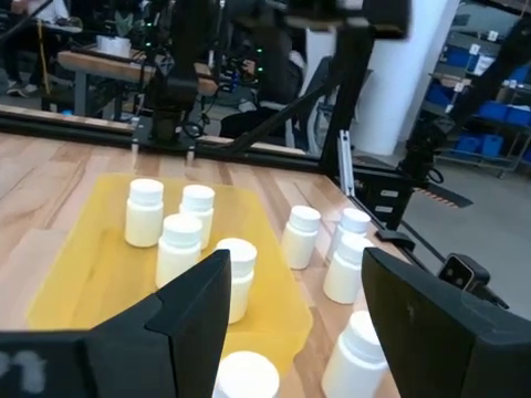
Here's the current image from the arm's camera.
* **lens-to-bottle at pixel <144, 208> distance:** 38.9 cm.
* **lateral move to align with the bottle at pixel <144, 208>:** 14.6 cm to the left.
